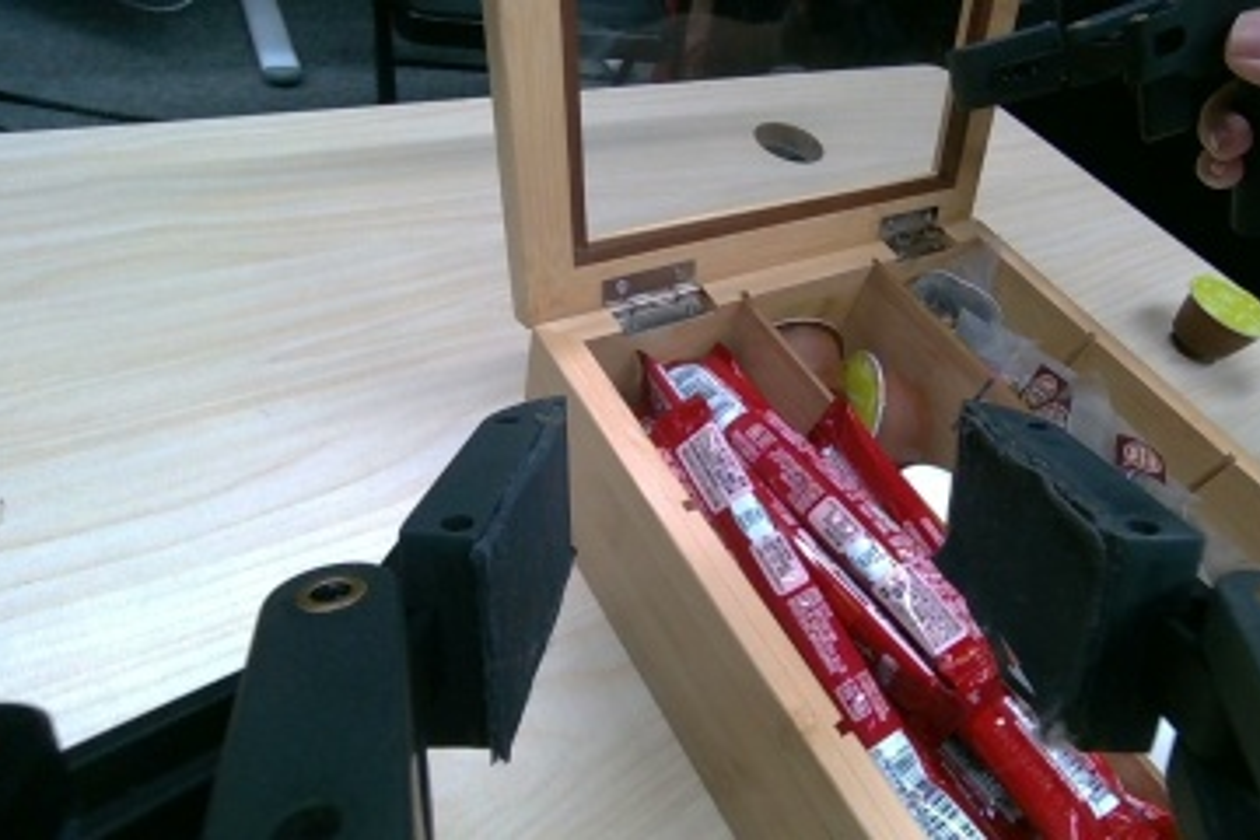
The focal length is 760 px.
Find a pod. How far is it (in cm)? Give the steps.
Position in the image: (1223, 316)
Opposite edges: (1205, 361), (1241, 289)
Span in the image = sqrt((1241 - 1205)**2 + (361 - 289)**2) = 80 px
True span ~ 5.0 cm
Distance from the camera = focal length * true span / span in the image = 760 * 5.0 / 80 = 47.5 cm
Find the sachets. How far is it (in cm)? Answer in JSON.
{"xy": [834, 561], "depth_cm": 21.9}
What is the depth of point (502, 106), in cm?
21.5
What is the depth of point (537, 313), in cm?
24.5
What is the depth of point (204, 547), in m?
0.247
